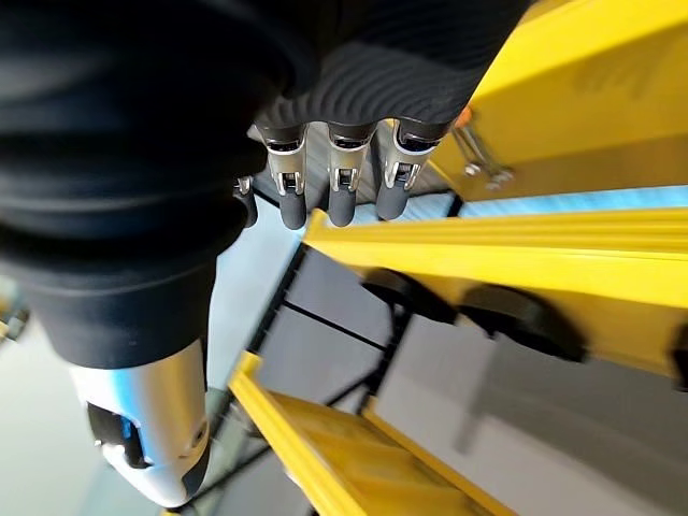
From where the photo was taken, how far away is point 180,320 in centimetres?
6.6

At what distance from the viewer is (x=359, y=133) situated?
135 millimetres

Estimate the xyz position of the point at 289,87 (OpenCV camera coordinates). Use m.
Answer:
(-0.007, -0.034, 0.062)

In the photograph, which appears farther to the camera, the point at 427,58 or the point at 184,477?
the point at 184,477

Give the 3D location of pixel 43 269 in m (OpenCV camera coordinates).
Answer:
(-0.041, -0.001, 0.050)

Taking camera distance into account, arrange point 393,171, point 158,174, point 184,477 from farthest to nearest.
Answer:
point 393,171, point 184,477, point 158,174

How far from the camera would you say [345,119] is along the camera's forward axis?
91 millimetres

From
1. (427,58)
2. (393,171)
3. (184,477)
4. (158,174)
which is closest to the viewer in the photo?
(158,174)

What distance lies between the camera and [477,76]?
0.081 metres

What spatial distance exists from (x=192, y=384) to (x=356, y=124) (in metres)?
0.079

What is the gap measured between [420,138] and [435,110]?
2.3 centimetres

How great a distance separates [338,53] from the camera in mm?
67

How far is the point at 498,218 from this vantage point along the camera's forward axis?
253 millimetres

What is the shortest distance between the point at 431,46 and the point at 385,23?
1.2 cm

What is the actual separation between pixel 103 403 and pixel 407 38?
0.096 meters

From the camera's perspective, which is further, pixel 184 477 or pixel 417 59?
pixel 184 477

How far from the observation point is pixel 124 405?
0.073m

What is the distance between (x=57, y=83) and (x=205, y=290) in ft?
0.129

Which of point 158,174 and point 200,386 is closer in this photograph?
point 158,174

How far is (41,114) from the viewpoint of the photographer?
41 millimetres

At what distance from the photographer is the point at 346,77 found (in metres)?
0.075

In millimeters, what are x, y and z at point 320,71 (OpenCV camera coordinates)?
(-1, -38, 64)

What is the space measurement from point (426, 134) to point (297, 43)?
68 mm
